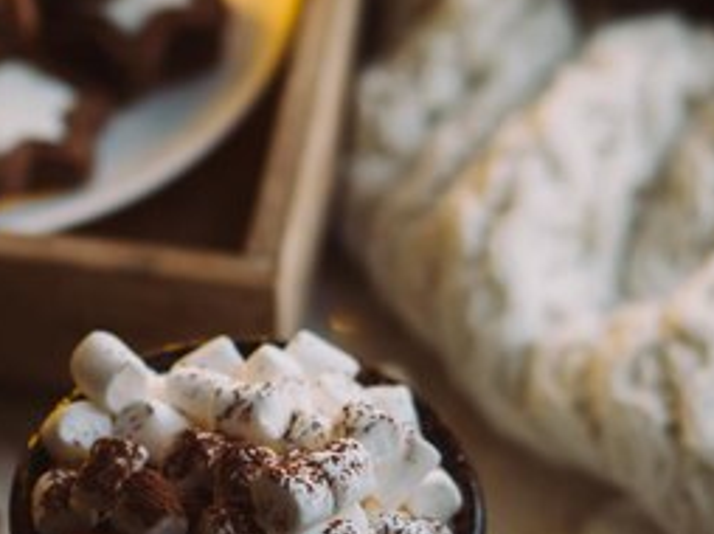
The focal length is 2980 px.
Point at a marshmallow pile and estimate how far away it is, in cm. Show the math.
Position in the image: (245, 493)
Edges: (49, 453), (448, 532)
Size in pixels = √((448 - 49)² + (532 - 453)²) = 407 px
True size ≈ 7.5 cm
Distance from the camera = focal length × true size / size in pixels = 2980 × 7.5 / 407 = 54.9 cm
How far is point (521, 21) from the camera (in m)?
0.745
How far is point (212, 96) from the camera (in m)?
0.743
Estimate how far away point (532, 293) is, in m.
0.692
